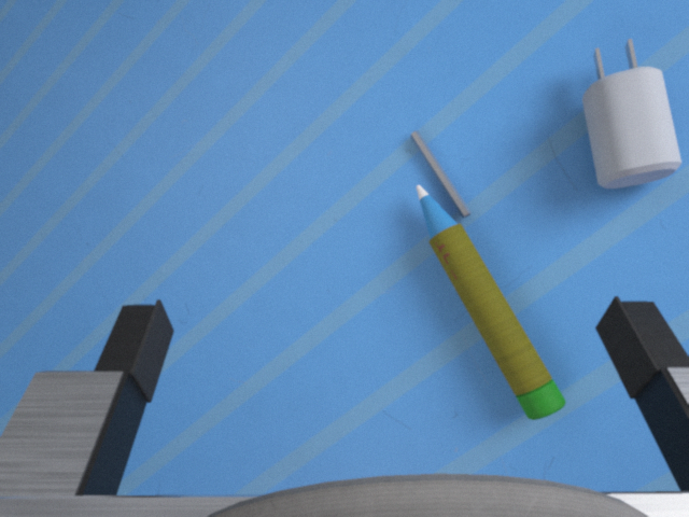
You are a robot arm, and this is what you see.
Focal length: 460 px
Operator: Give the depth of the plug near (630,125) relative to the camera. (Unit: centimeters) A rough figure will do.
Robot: It's about 19 cm away.
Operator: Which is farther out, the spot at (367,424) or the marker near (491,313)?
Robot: That would be the spot at (367,424).
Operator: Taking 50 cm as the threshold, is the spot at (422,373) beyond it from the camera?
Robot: no
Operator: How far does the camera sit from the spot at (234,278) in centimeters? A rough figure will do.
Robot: It's about 28 cm away.
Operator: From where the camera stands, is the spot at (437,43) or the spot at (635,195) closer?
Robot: The spot at (635,195), it seems.
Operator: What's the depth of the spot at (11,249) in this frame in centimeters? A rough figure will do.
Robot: The depth is 36 cm.
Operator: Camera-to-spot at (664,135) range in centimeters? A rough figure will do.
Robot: It's 18 cm away.
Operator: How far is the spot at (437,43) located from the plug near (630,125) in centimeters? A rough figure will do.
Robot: ~11 cm
